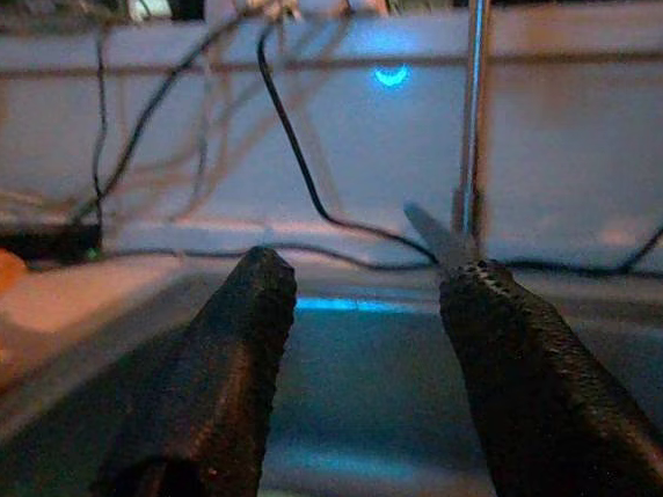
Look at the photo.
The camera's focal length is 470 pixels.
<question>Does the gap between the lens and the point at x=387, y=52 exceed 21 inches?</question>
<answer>nope</answer>
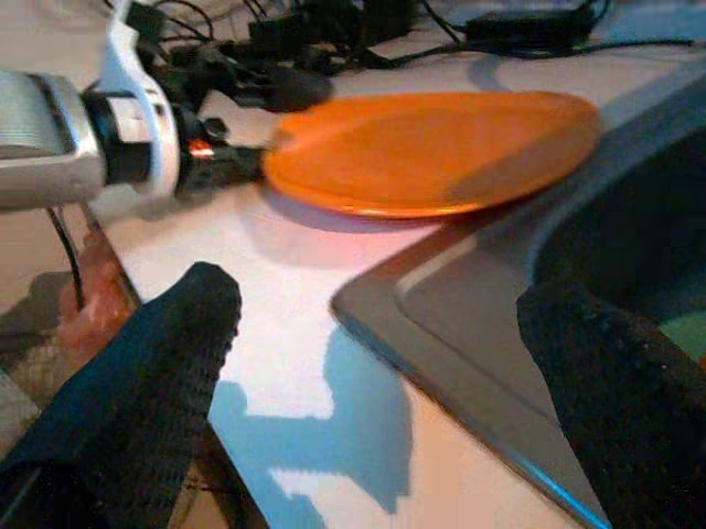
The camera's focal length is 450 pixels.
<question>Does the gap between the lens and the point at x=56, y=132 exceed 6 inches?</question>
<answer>yep</answer>
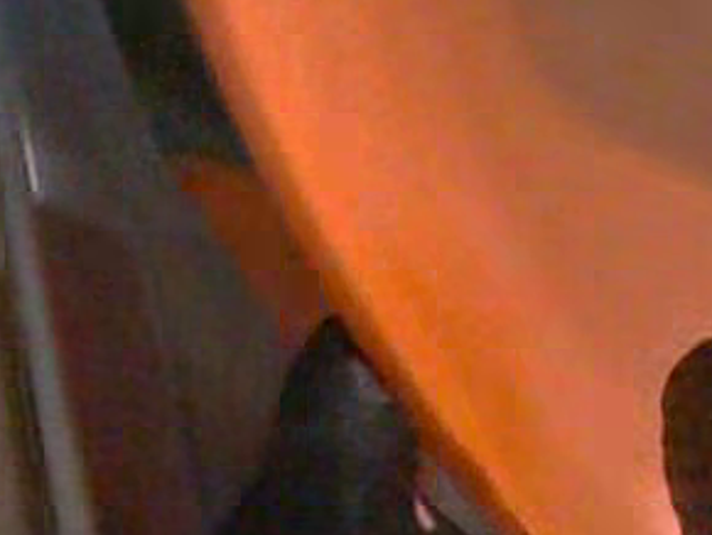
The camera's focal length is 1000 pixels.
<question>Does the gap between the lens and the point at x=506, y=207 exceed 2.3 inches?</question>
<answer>yep</answer>
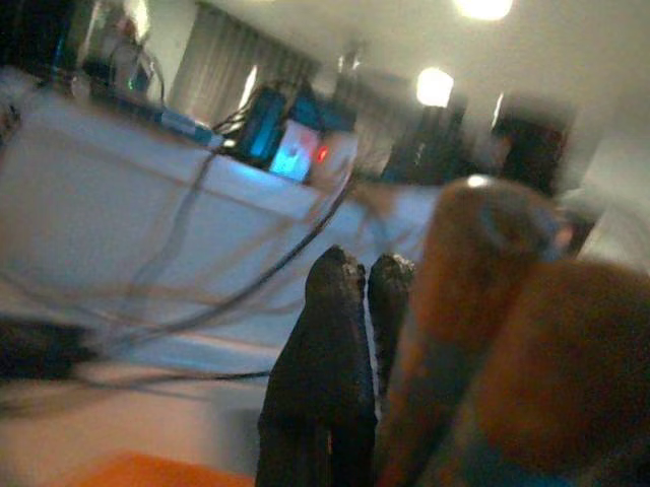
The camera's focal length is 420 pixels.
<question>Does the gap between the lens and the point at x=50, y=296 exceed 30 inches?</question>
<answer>nope</answer>
